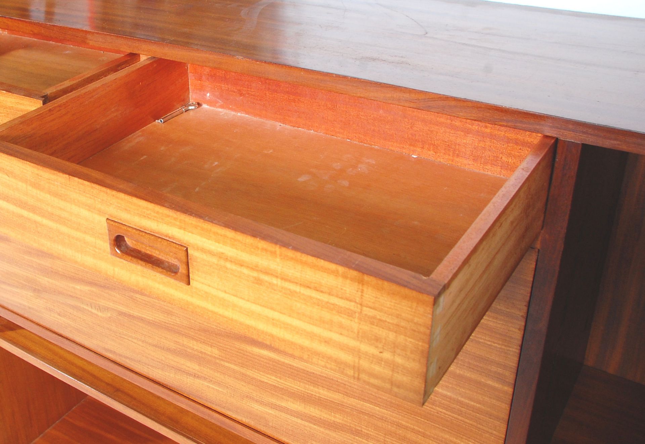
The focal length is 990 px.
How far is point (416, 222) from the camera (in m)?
1.025
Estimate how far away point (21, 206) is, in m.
1.017
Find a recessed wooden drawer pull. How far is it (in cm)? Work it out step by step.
Pixel: (149, 251)
Edges: (108, 231), (187, 269)
Size in pixels = √((187 − 108)² + (269 − 231)²) = 88 px
Physical size ≈ 8.5 cm
Distance = focal length × physical size ÷ size in pixels = 990 × 8.5 ÷ 88 = 95.6 cm
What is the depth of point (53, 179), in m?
0.964
